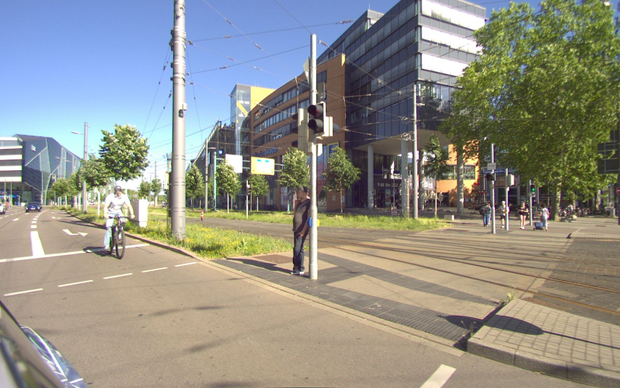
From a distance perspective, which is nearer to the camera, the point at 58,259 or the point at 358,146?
the point at 58,259

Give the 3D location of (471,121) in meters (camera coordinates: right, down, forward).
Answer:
(14.74, -6.13, 28.47)

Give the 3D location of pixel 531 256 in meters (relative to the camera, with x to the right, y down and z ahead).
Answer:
(6.96, 1.89, 9.93)

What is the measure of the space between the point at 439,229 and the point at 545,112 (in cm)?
1663

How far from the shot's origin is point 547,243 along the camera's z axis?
13386 millimetres

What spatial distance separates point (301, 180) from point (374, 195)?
2477cm

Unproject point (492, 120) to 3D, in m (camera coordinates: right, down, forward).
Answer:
(18.62, -6.96, 31.97)

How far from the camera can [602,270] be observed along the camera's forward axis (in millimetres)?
7720

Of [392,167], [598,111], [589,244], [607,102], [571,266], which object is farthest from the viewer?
[392,167]

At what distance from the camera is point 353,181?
39.3m

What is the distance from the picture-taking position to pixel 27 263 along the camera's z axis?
26.4 feet

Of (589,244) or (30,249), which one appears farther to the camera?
(589,244)

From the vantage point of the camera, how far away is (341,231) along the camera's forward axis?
1874cm

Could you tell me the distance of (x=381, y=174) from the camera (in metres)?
52.2

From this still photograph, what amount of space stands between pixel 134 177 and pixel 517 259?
19776 millimetres

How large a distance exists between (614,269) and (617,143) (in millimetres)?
26339

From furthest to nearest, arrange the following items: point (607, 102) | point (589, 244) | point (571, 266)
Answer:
point (607, 102) → point (589, 244) → point (571, 266)

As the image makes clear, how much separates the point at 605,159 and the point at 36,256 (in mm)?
37514

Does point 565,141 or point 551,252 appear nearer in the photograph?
point 551,252

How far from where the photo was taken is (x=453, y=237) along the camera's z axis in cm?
1567

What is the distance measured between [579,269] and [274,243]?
347 inches

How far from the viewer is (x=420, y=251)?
11.0 metres

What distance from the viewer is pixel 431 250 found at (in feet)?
36.7
